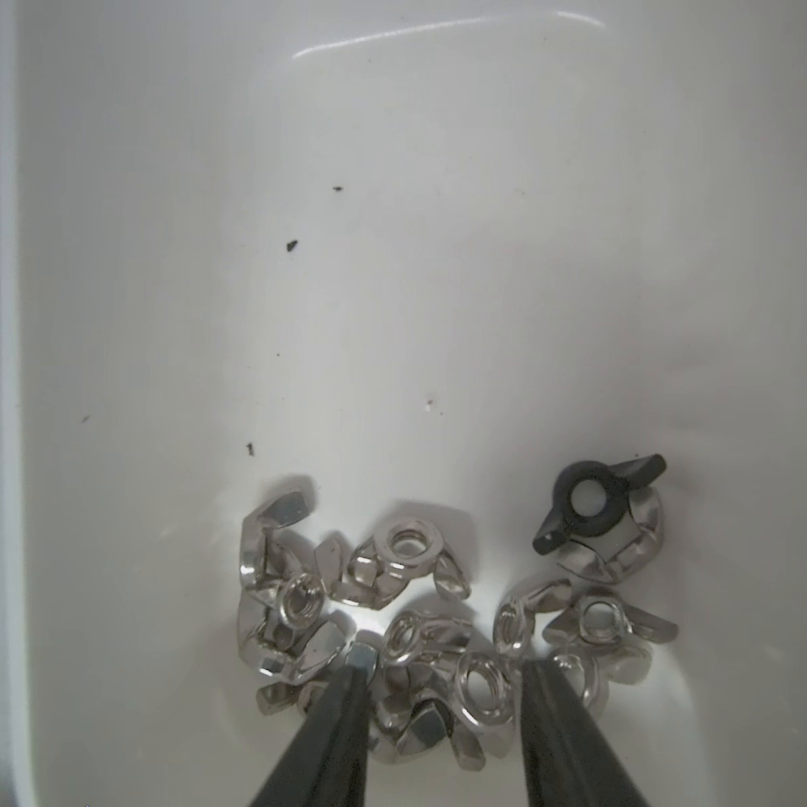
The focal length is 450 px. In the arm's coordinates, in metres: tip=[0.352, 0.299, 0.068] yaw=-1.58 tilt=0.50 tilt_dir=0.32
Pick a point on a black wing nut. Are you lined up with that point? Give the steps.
Black wing nut: at (587, 507)
Where the gripper would land: (436, 593)
Offset right in the picture ~ 0.043 m
Offset up in the picture ~ 0.026 m
Picture right, in the arm's axes = (cos(yaw), sin(yaw)) = (cos(-1.58), sin(-1.58)) = (-0.009, -1.000)
Picture up, in the arm's axes = (-sin(yaw), cos(yaw)) = (1.000, -0.009)
Move = offset right * picture right + offset up * picture up = 0.043 * (-0.009, -1.000) + 0.026 * (1.000, -0.009) = (0.026, -0.043) m
Target = tip + move = (0.352, 0.299) + (0.026, -0.043) = (0.378, 0.256) m
Distance to move = sqrt(0.026**2 + (-0.043)**2) = 0.050 m
Lined up (within 0.02 m)? 0.050 >= 0.02, so no
